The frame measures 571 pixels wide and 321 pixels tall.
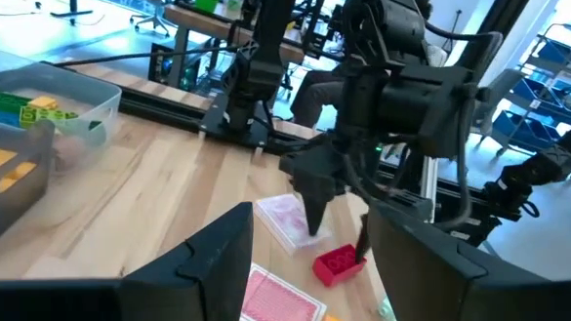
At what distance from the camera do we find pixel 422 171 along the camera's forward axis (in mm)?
609

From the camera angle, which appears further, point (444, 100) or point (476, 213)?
point (476, 213)

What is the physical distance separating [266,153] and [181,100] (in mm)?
239

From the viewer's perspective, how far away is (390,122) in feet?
0.963

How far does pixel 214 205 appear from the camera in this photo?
427mm

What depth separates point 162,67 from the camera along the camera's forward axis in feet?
7.454

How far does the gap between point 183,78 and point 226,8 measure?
22.04 inches

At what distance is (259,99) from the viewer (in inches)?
22.20

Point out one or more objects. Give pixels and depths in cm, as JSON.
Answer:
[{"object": "card", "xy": [287, 218], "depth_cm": 44.7}, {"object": "red brick", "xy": [339, 264], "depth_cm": 37.5}]

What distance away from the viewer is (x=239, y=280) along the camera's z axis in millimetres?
85

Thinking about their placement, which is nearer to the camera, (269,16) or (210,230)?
(210,230)

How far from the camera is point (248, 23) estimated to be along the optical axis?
5.569 ft

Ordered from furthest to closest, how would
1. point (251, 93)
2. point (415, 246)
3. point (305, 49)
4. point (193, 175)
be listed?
point (305, 49), point (251, 93), point (193, 175), point (415, 246)

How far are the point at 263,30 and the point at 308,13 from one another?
60.80 inches

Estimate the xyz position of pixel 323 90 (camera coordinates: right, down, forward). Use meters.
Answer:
(0.268, -0.496, 2.235)

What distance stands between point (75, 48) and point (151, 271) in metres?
3.708

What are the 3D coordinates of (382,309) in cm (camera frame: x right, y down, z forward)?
(10.9, 16.8, 35.2)

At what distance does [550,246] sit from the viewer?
2556 mm
